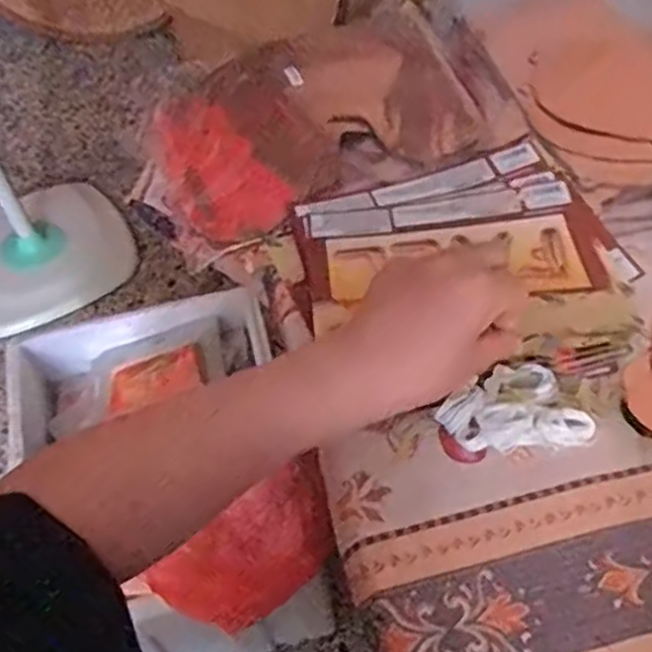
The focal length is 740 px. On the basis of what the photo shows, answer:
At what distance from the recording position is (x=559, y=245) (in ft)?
1.650

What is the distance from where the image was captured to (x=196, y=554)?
2.634 feet

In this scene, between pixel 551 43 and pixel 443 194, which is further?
pixel 551 43

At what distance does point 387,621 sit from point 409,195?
0.306 meters

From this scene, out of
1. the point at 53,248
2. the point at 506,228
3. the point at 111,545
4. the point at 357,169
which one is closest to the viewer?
the point at 111,545

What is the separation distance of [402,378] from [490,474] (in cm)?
11.3

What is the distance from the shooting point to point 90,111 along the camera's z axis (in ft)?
5.819

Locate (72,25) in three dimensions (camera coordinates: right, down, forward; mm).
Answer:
(-637, -756, 1969)

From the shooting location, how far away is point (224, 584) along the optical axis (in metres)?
0.815

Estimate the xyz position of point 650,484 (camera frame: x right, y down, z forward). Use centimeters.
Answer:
(19.8, 9.7, 43.4)

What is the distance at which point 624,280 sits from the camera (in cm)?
47.9

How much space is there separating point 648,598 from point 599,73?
0.431m

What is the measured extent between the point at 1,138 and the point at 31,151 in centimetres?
8.2

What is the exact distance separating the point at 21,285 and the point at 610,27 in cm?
115.9

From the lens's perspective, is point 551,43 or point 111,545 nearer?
point 111,545

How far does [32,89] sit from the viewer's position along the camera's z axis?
5.899ft

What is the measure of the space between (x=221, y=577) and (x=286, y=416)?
0.502 metres

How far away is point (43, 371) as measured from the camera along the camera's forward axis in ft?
3.489

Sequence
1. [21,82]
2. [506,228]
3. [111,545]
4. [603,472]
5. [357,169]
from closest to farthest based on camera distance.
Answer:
1. [111,545]
2. [603,472]
3. [506,228]
4. [357,169]
5. [21,82]

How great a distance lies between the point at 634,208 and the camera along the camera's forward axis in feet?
1.838

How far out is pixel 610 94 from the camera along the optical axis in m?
0.613

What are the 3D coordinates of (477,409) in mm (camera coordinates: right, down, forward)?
(97, 54, 464)

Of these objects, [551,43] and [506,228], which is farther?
[551,43]
